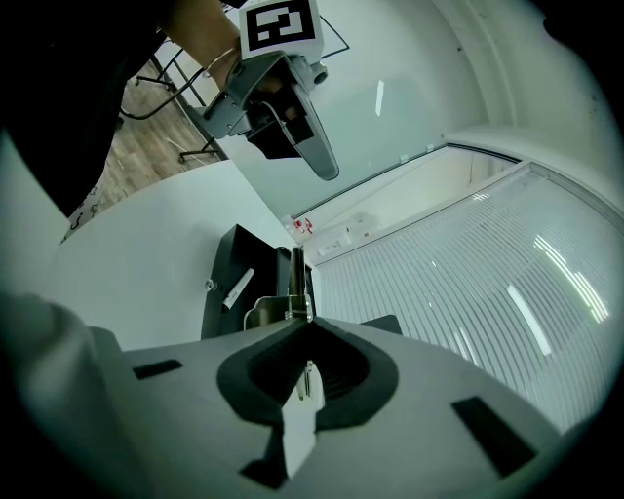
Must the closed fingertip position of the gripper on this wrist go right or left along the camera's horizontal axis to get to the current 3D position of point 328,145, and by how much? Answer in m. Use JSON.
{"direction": "right", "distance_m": 0.025}

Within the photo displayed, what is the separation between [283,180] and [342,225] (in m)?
0.939

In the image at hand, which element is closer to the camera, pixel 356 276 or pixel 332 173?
pixel 332 173

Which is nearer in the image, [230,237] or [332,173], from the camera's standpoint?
[332,173]

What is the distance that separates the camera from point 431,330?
302 millimetres

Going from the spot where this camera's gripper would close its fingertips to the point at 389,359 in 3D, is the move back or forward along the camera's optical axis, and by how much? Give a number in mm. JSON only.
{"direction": "back", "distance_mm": 57}

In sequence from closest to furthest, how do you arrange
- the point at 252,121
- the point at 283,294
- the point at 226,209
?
the point at 252,121 → the point at 283,294 → the point at 226,209

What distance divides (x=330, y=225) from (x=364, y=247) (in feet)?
4.273

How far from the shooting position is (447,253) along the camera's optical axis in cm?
42.3

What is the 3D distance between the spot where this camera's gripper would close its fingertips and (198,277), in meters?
0.201

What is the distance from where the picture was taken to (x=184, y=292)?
0.173m

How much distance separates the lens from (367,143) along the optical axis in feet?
3.930

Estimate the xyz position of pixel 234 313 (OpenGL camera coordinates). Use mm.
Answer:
(-133, -118, -229)

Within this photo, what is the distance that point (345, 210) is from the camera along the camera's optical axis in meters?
1.828

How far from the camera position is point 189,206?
0.231m

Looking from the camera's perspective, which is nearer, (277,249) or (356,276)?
(277,249)

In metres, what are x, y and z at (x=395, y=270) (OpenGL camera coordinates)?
(0.323, -0.093, -0.511)

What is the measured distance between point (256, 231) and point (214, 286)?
0.232 meters

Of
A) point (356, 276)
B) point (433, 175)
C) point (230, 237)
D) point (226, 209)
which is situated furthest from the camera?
point (433, 175)

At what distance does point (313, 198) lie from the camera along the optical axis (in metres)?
1.534

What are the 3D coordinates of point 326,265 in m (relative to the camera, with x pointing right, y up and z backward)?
(0.081, -0.100, -0.748)

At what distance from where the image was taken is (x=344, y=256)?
0.721 meters

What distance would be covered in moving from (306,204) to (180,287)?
1503mm

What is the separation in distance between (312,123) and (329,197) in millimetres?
1465

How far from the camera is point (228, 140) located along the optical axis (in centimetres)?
126.2

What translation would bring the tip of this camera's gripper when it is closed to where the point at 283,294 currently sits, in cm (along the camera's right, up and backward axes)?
(-4.6, -4.3, -17.2)

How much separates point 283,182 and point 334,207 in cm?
67.1
